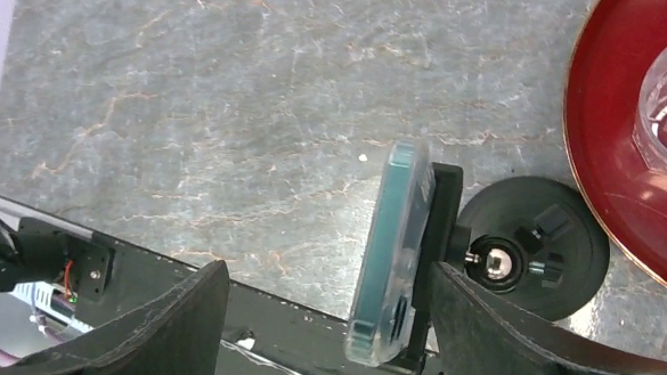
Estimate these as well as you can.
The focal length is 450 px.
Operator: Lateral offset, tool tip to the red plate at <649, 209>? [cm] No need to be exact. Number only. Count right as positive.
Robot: 22
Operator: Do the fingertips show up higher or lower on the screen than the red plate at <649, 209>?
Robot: lower
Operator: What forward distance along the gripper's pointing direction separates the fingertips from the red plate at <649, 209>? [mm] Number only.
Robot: 118
